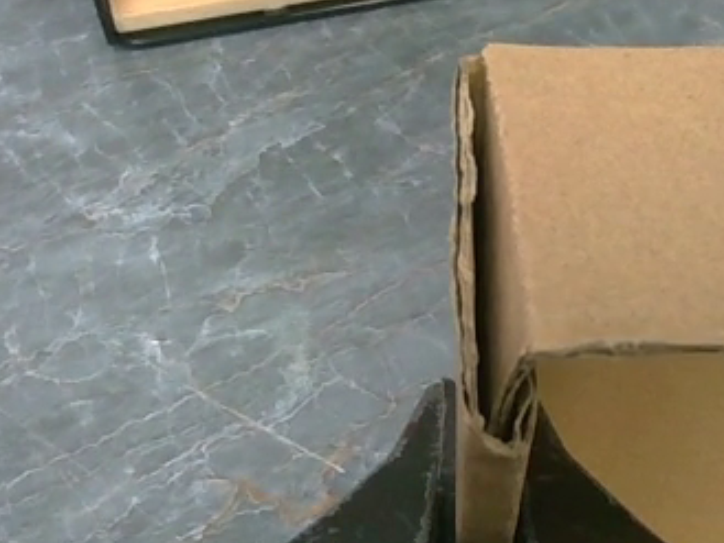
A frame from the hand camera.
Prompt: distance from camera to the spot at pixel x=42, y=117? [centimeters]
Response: The camera is 37 centimeters from the spot at pixel x=42, y=117.

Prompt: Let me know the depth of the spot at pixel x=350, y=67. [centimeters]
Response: Around 38 centimeters.

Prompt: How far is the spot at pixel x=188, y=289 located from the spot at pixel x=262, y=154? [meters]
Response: My estimate is 0.07 meters.

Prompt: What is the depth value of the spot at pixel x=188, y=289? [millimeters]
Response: Looks like 313 millimeters.

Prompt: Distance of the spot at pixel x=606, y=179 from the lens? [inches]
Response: About 4 inches.

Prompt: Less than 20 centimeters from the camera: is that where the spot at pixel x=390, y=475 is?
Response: yes

